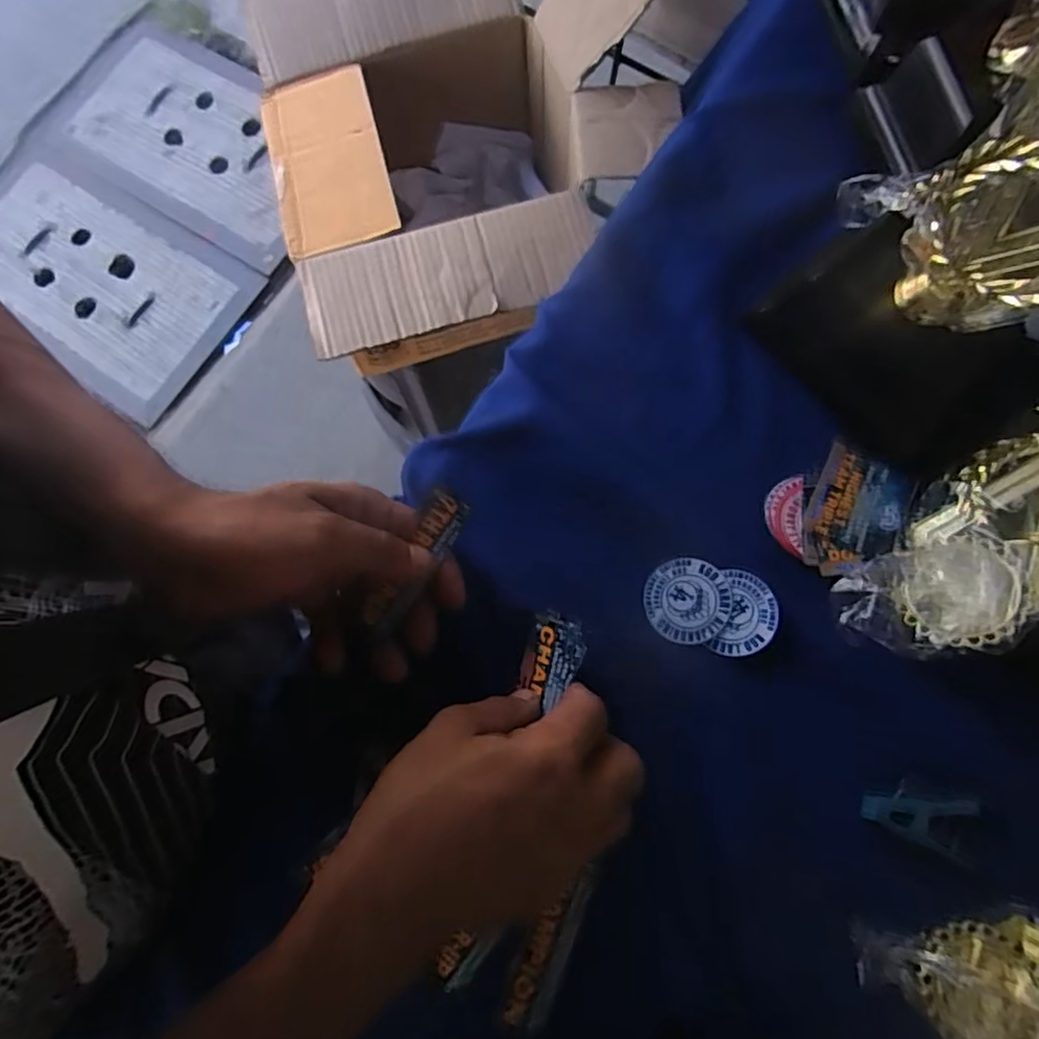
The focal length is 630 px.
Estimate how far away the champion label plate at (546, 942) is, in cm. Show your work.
Endpoints: (586, 869), (528, 1035)
Actual span: about 8.7 cm
Span in the image = sqrt((586 - 528)^2 + (1035 - 869)^2) = 176 px
Depth = focal length * actual span / span in the image = 630 * 8.7 / 176 = 31.1 cm
